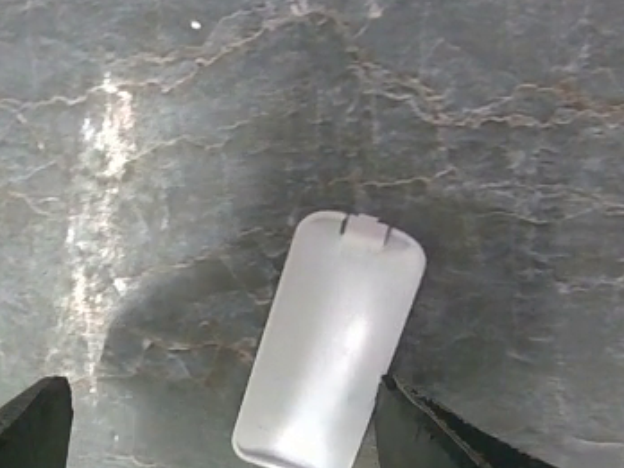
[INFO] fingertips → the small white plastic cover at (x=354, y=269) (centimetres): 4
